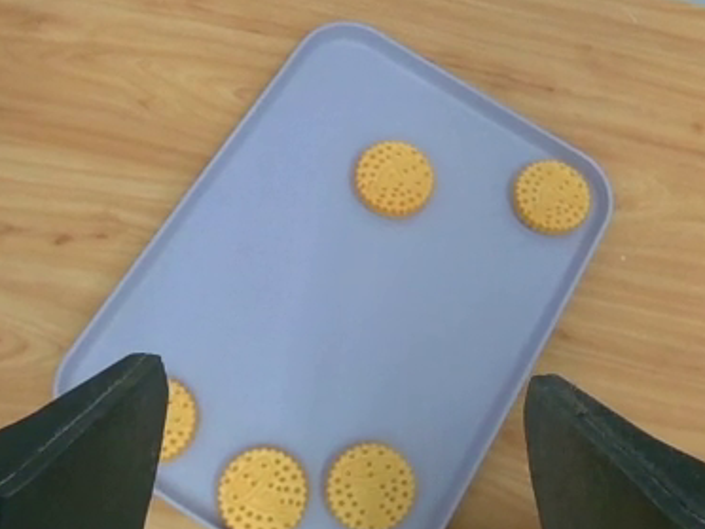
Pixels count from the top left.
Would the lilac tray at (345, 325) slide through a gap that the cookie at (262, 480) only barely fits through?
no

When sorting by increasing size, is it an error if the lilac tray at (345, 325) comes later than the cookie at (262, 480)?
no

